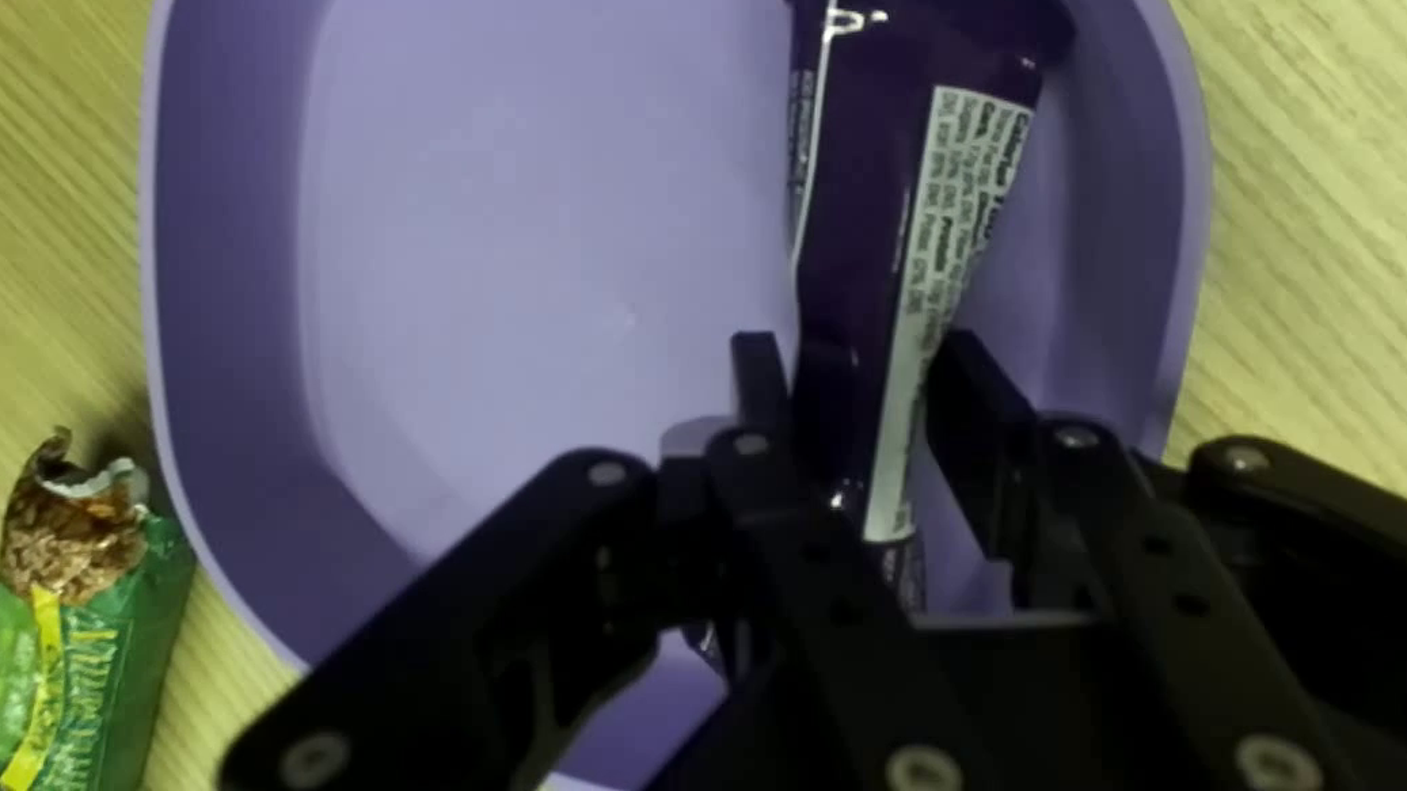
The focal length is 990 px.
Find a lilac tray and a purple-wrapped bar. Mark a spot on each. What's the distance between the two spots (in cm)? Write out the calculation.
Lilac tray: pixel (478, 155), depth ≈ 20.2 cm
Purple-wrapped bar: pixel (870, 155), depth ≈ 13.9 cm
Offset across the image ≈ 6.8 cm
Depth offset = 20.2 - 13.9 = 6.3 cm
Distance = sqrt(offset across the image^2 + depth offset^2) = sqrt(6.8^2 + 6.3^2) = 9.3 cm
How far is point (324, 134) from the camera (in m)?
0.210
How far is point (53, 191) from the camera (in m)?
0.233
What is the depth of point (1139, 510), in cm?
10.2
